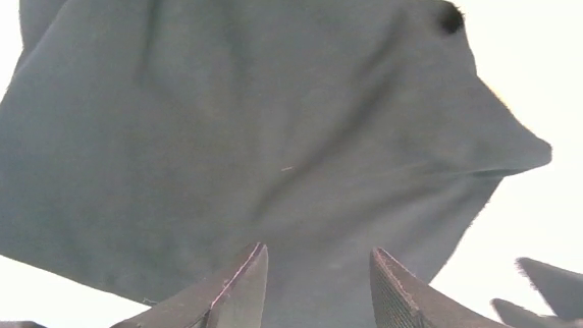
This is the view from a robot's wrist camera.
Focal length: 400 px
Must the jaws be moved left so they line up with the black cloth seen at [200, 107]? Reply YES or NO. YES
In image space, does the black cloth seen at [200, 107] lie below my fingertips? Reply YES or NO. NO.
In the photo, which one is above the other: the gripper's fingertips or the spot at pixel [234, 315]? In the photo, the gripper's fingertips are above the spot at pixel [234, 315].
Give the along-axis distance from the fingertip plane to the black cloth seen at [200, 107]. Roughly 9.6 cm ahead of the tips.
